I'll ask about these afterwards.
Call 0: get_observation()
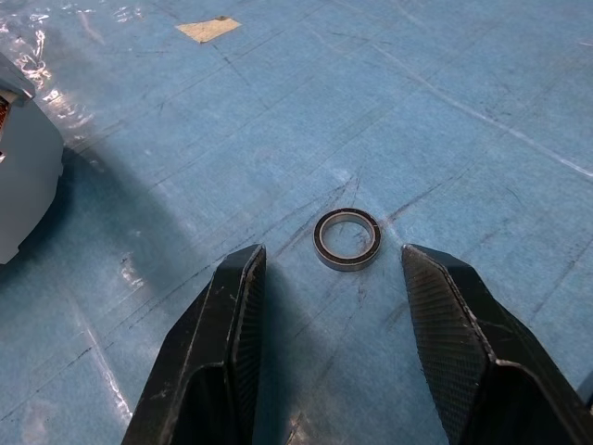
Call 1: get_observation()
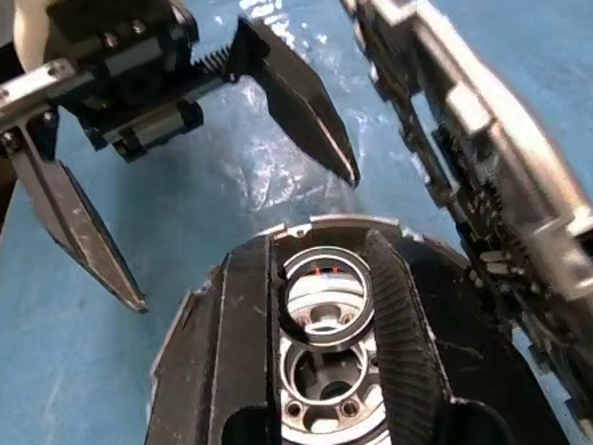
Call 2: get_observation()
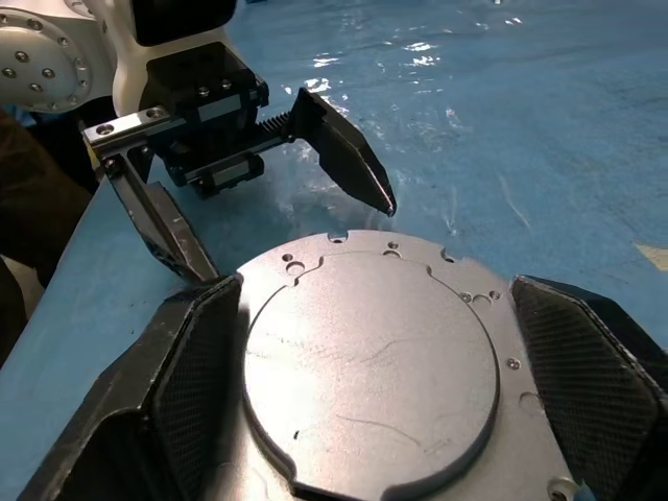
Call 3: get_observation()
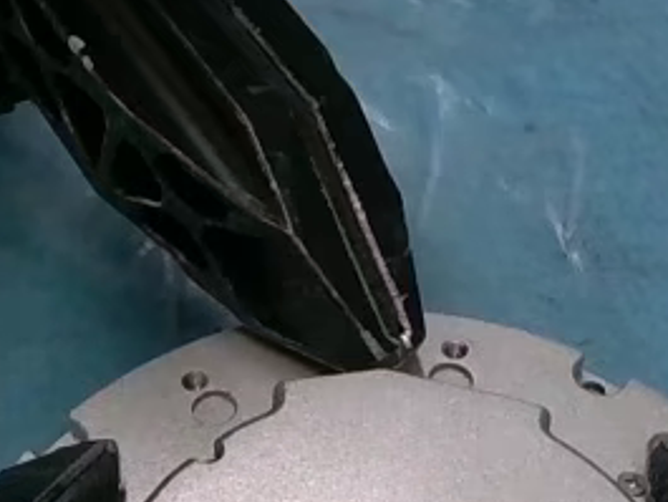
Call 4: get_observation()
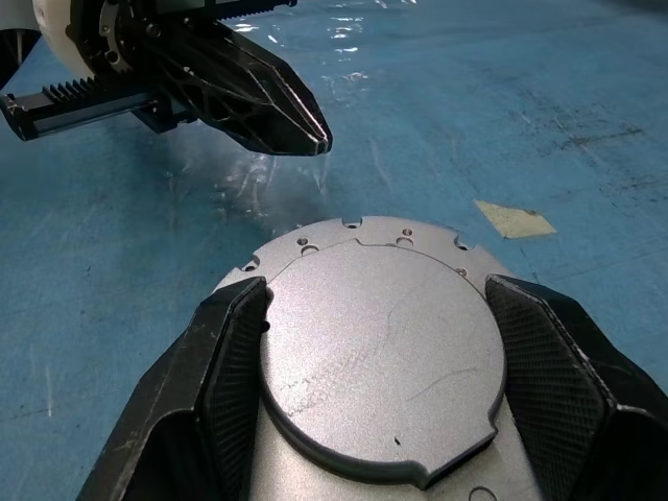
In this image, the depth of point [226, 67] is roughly 5 in.
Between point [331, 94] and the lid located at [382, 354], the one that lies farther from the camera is point [331, 94].
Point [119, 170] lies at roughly 8 in from the camera.
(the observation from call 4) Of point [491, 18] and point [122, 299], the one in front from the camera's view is point [122, 299].
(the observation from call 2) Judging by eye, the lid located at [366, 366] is 3 in from the camera.
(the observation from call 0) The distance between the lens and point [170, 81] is 7 in.
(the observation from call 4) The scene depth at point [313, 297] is 4 in.
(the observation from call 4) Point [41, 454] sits 5 in from the camera.
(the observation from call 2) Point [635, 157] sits 8 in from the camera.
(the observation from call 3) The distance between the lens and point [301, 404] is 4 in.
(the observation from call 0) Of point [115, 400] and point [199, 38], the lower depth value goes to point [115, 400].
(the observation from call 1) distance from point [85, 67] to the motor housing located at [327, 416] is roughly 5 in
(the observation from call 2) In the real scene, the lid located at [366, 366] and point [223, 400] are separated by 1 in, point to point.
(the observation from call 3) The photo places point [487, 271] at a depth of 7 in.
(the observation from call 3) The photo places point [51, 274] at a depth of 6 in.
